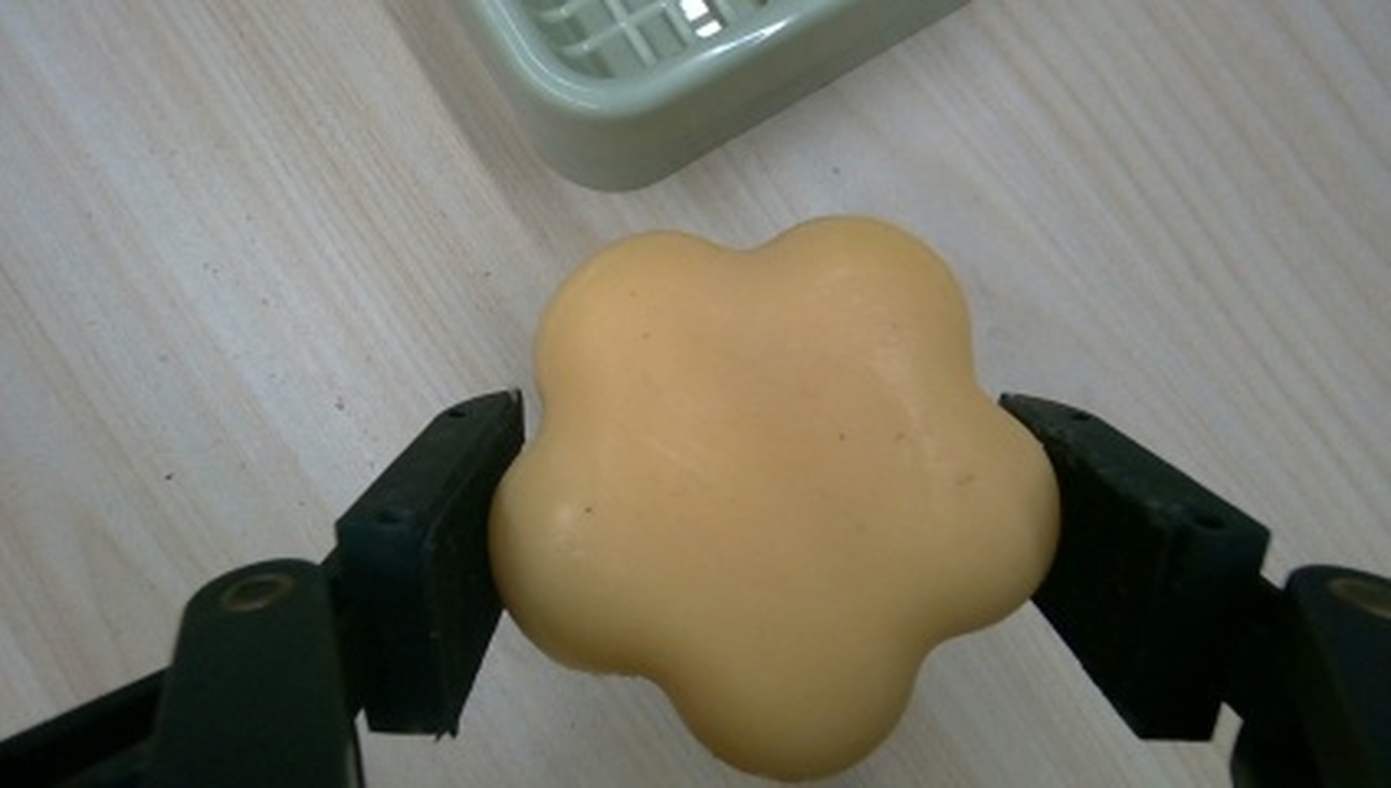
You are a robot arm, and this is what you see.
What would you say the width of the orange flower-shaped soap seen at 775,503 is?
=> Looks like 5.8 centimeters.
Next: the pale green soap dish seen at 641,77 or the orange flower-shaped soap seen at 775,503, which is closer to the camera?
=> The orange flower-shaped soap is in front.
